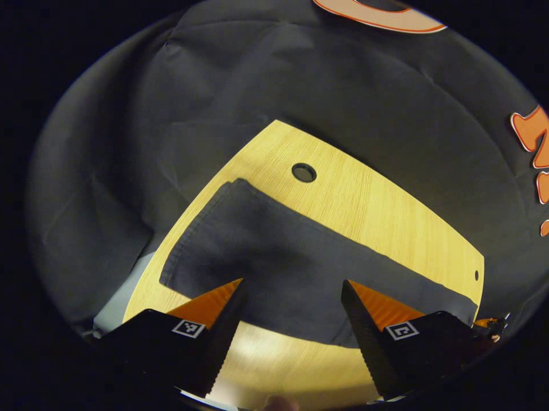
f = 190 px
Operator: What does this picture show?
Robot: It shows a dark folded cloth on a light wooden surface, with a gripper's two fingers positioned over it.
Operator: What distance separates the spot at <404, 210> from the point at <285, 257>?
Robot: Somewhere around 341 millimetres.
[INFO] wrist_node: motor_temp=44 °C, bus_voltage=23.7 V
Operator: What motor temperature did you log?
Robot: 44 °C
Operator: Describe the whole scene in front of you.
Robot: A dark folded cloth lies on a pale wooden surface that has a round hole in it. Around the surface is black, slightly creased material, with parts of orange and white lettering at the upper right. My two dark gripper fingers, with orange parts and square black-and-white markers, reach in from the bottom.
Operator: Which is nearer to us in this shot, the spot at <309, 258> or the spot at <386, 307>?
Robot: The closer one is the spot at <386, 307>.
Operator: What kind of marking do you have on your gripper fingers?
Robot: Square black-and-white markers
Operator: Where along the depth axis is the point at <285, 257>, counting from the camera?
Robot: The point at <285, 257> sits about 272 millimetres away.
